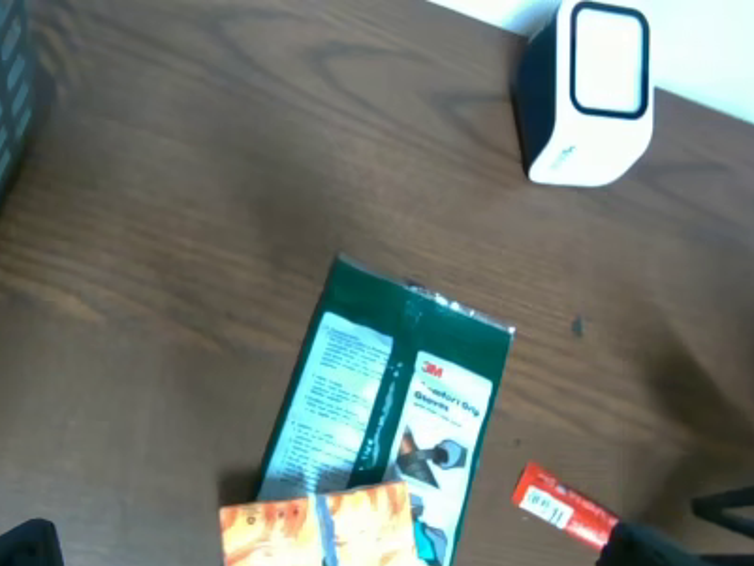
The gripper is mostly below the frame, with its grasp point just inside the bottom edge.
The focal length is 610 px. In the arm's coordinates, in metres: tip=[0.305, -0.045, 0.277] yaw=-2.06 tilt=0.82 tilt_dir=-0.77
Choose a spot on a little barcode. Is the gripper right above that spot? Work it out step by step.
Little barcode: pixel (544, 506)
Where the gripper would land: (184, 545)
Error right in the image: about 0.243 m
Error up in the image: about 0.027 m
Image right, in the arm's axes = (cos(yaw), sin(yaw)) = (cos(-2.06), sin(-2.06)) = (-0.470, -0.883)
Image up, in the arm's axes = (-sin(yaw), cos(yaw)) = (0.883, -0.470)
Move = error right * image right + error up * image up = 0.243 * (-0.470, -0.883) + 0.027 * (0.883, -0.470) = (-0.090, -0.227) m
Target = tip + move = (0.305, -0.045) + (-0.090, -0.227) = (0.215, -0.272) m
Length of the move = sqrt((-0.090)^2 + (-0.227)^2) = 0.244 m
Lined up (within 0.02 m)? 0.244 >= 0.02, so no
